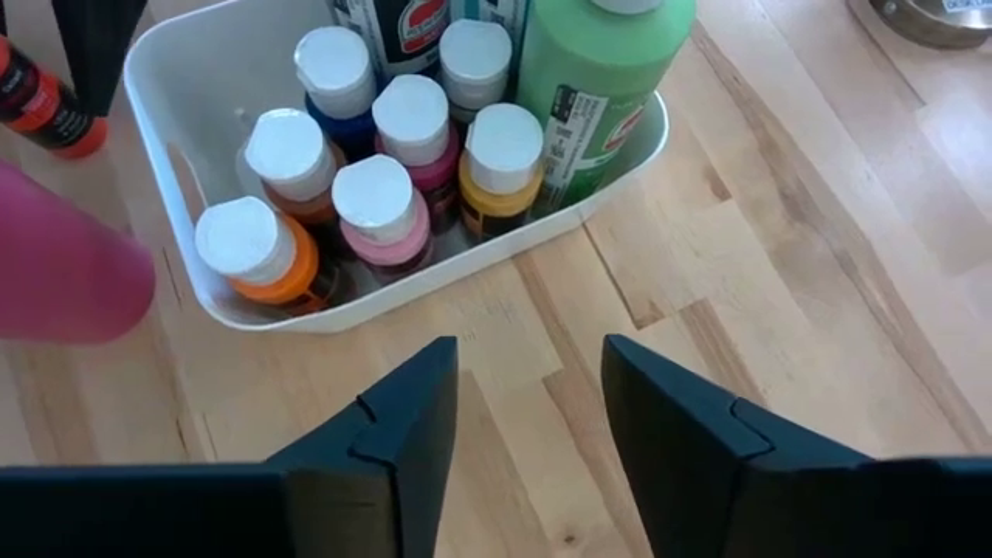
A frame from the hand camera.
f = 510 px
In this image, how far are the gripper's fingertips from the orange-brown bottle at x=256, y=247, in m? 0.106 metres
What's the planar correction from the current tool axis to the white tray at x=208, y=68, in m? left 0.139 metres, then up 0.063 metres
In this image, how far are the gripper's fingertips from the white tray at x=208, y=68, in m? 0.212 metres
